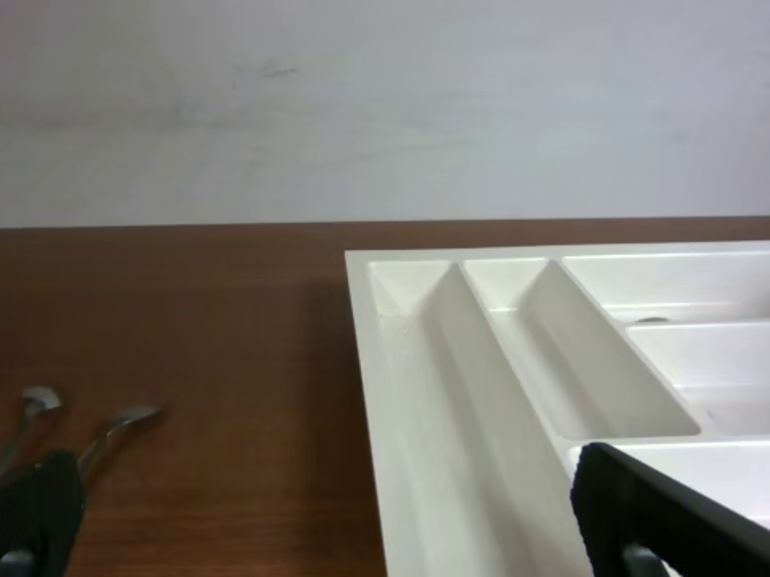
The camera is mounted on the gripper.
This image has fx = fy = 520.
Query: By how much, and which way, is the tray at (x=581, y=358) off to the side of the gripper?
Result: 0.182 m to the right.
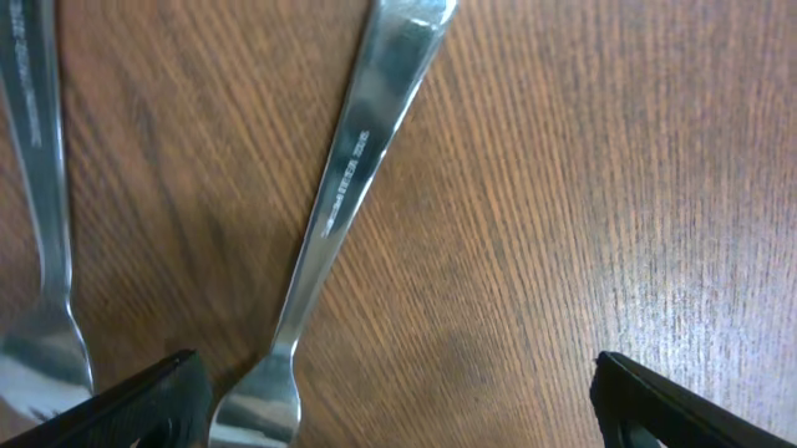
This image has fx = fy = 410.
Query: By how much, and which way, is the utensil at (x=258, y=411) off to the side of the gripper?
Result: 0.044 m to the left.
